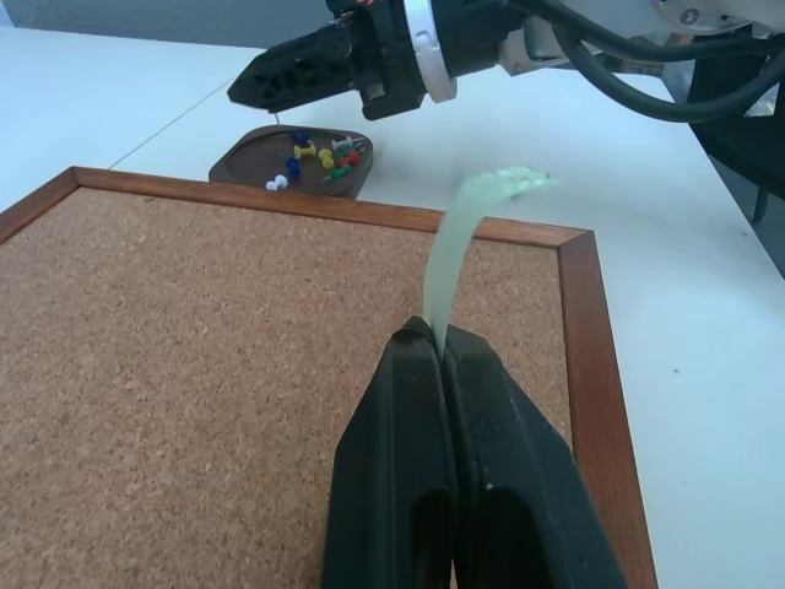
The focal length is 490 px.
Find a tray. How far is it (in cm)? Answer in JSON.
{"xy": [245, 168], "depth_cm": 28.7}
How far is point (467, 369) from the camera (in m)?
0.075
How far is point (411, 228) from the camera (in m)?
0.237
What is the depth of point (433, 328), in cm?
10.0
